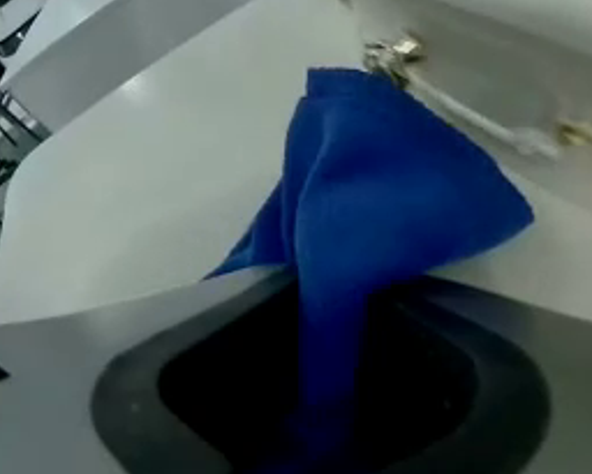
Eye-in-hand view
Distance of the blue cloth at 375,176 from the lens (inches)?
4.0 in
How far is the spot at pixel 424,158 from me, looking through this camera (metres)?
0.099 m
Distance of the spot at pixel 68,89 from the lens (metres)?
0.563 m
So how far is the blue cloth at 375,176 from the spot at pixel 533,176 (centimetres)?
6.3 cm
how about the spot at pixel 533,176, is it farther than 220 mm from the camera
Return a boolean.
false
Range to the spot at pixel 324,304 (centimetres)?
10.3 cm
